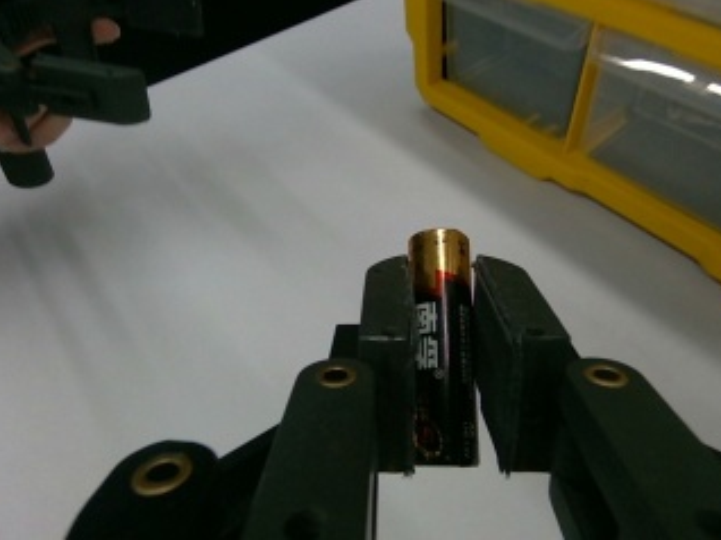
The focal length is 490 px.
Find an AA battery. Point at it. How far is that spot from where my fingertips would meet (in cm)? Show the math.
Where the fingertips would meet: pixel (439, 296), depth ≈ 11.2 cm
AA battery: pixel (438, 257), depth ≈ 9.9 cm
Ahead = object depth - fingertip depth = 9.9 - 11.2 = -1.3 cm
Right of the fingertips ≈ -0.1 cm
Down from the fingertips ≈ -0.8 cm
Straight-line distance = sqrt(ahead^2 + right^2 + down^2) = sqrt((-1.3)^2 + (-0.1)^2 + (-0.8)^2) = 1.5 cm
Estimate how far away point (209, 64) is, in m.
0.468
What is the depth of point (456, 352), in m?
0.092
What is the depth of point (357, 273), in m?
0.294
